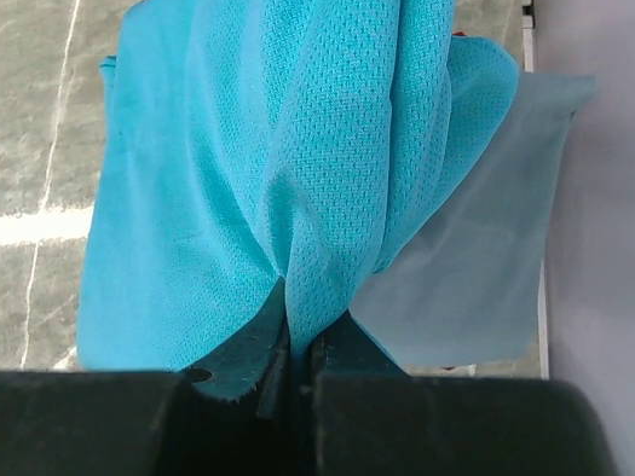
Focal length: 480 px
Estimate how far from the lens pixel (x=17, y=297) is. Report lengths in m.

0.344 metres

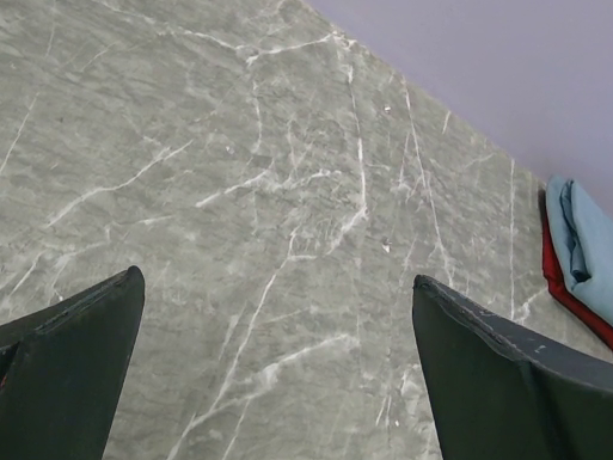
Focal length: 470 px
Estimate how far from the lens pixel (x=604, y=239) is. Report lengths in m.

0.659 metres

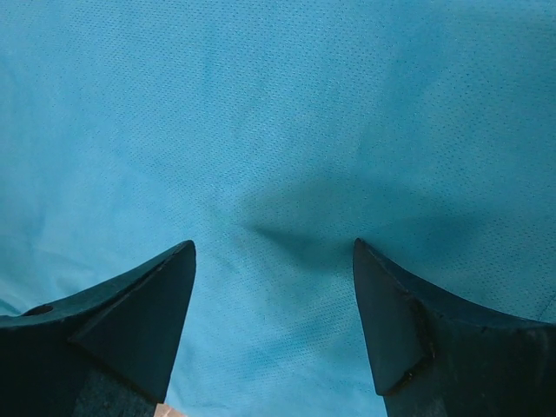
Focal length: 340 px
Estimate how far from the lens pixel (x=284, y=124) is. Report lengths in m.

0.143 metres

